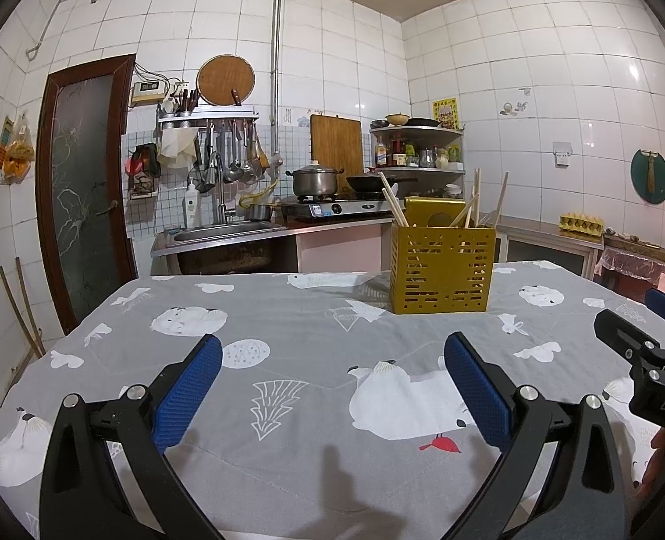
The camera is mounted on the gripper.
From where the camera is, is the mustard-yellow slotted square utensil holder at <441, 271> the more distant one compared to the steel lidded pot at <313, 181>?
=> nope
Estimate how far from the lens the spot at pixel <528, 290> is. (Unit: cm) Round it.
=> 43 cm
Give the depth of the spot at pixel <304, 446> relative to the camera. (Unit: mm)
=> 174 mm
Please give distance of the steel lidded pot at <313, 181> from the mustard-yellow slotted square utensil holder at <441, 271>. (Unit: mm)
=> 1134 mm
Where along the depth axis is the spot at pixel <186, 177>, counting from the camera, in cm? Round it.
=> 132 cm
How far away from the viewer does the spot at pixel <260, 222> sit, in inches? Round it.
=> 56 in
